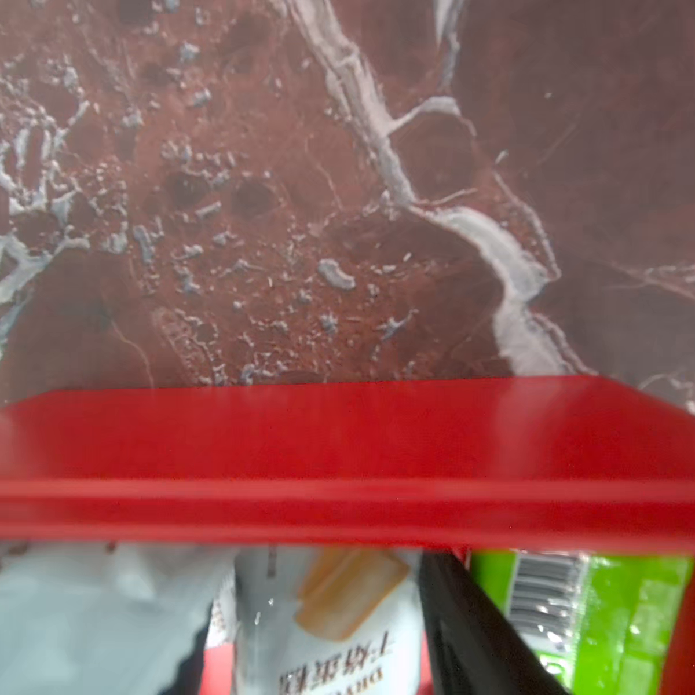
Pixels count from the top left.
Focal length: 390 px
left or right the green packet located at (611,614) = Right
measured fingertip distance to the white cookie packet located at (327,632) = 14 mm
